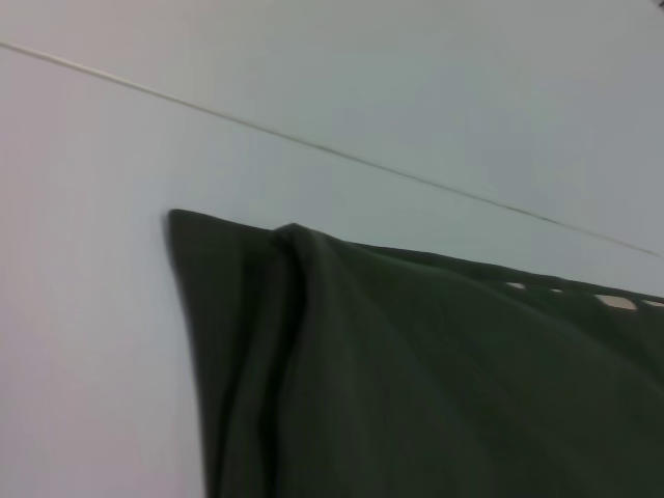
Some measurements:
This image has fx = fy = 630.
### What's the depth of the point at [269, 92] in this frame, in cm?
34 cm

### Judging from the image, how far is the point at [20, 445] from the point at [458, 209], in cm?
26 cm

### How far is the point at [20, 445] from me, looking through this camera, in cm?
18 cm

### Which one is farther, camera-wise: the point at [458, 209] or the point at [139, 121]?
the point at [458, 209]

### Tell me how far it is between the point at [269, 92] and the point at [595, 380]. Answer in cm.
23 cm

